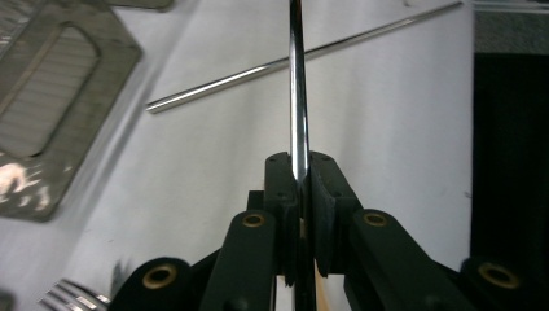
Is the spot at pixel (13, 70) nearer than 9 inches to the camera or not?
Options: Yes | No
Yes
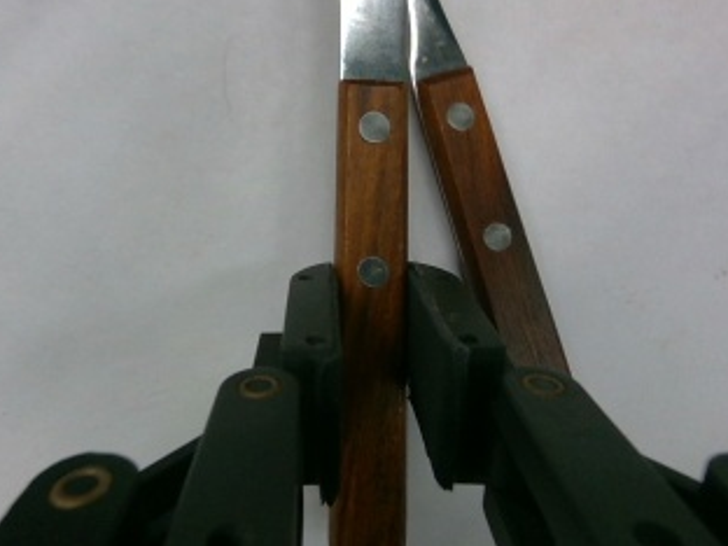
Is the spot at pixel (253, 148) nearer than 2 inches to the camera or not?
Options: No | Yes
No
